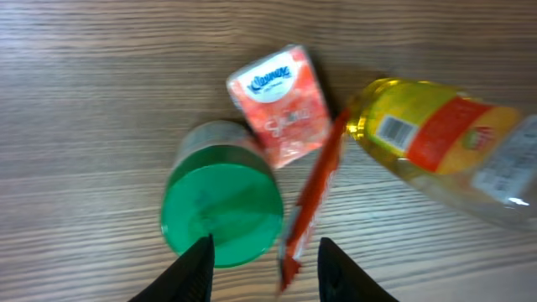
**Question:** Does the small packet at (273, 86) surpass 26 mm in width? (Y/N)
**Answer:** Y.

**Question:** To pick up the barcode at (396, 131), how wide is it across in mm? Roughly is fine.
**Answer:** 16

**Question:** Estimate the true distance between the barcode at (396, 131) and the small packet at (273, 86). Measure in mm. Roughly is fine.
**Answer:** 83

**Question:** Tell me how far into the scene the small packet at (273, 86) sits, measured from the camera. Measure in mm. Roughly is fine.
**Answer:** 180

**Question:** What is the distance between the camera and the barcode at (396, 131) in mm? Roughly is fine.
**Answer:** 169

